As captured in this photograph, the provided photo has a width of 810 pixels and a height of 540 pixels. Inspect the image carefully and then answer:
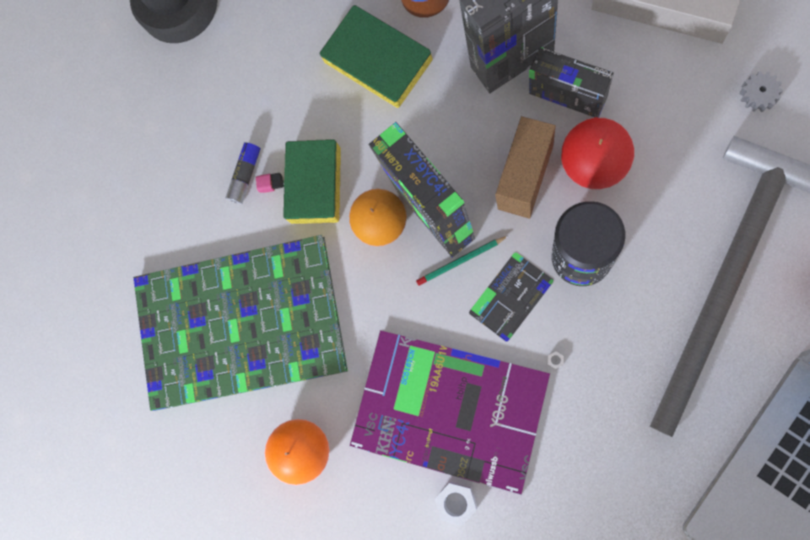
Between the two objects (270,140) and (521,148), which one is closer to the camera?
(521,148)

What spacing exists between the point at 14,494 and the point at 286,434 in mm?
353

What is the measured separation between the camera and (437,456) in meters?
0.86

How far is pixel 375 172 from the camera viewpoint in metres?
0.93

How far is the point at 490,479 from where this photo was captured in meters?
0.85

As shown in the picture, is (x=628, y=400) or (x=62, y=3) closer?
(x=628, y=400)

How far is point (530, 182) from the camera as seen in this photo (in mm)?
834

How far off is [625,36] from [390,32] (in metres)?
0.27

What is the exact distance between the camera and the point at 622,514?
0.83 m

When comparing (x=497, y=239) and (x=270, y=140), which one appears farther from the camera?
(x=270, y=140)

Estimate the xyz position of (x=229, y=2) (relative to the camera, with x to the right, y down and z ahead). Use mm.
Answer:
(-216, -330, 998)

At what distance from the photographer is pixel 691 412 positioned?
2.752 ft

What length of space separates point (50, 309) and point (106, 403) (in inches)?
5.39

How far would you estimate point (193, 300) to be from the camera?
927 mm

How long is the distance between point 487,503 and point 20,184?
2.229 feet

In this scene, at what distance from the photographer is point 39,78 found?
1.02 meters

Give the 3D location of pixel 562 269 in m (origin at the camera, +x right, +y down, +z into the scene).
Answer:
(0.161, 0.000, 0.826)
